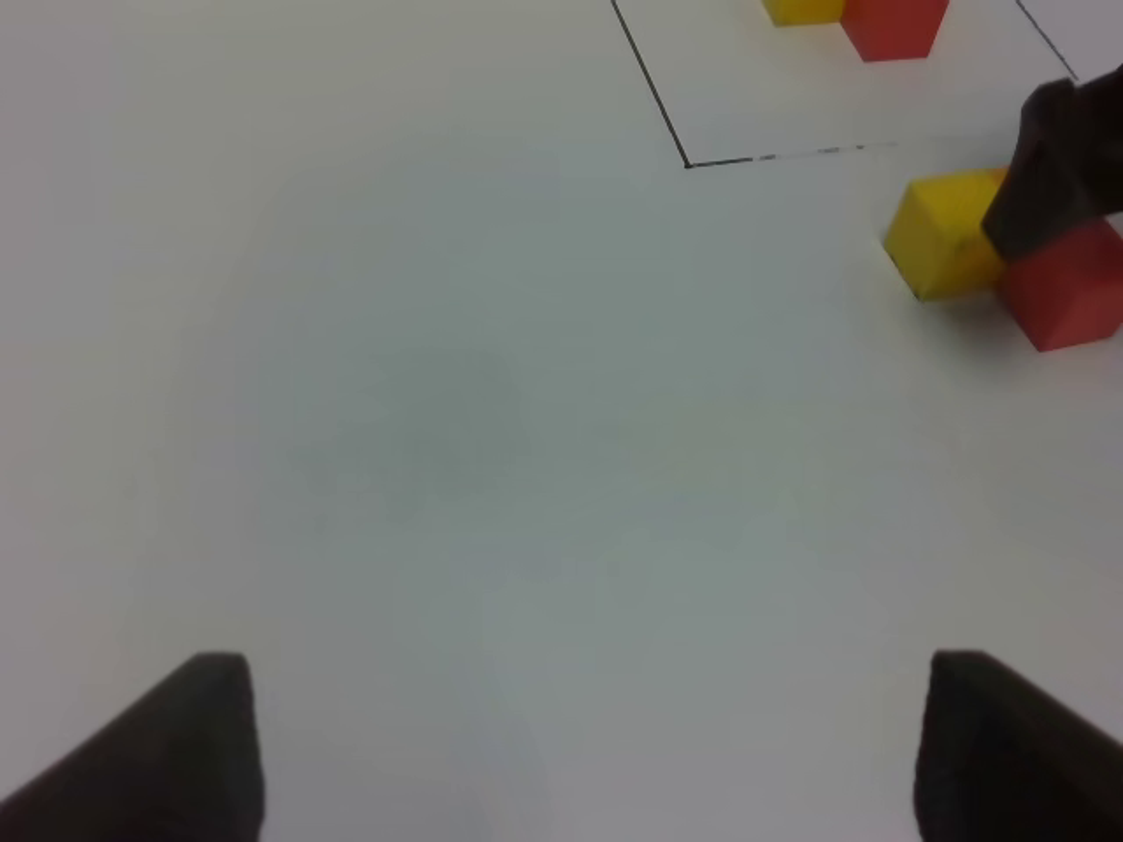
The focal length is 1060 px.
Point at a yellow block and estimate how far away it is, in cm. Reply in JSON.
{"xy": [937, 244], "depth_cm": 47.0}
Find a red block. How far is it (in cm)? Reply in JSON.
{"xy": [890, 30], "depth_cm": 57.8}
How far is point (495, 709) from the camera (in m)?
0.365
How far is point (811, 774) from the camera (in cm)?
35.6
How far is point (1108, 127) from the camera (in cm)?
37.0
